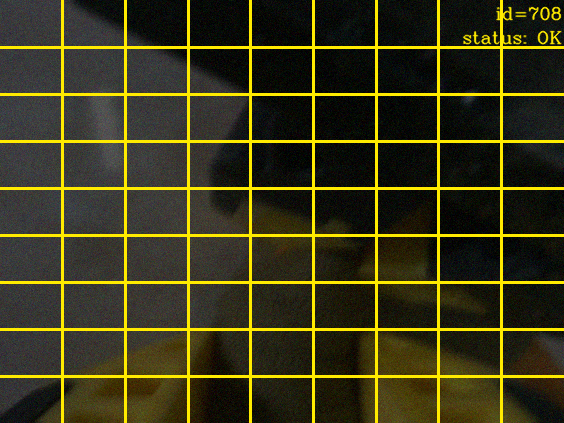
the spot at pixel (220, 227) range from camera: 0.118 m.
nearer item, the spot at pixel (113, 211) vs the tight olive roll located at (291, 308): The tight olive roll located at (291, 308).
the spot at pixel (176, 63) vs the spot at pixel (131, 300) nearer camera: The spot at pixel (131, 300).
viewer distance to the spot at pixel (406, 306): 0.129 m.
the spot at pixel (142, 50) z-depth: 0.118 m.
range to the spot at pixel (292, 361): 0.075 m.
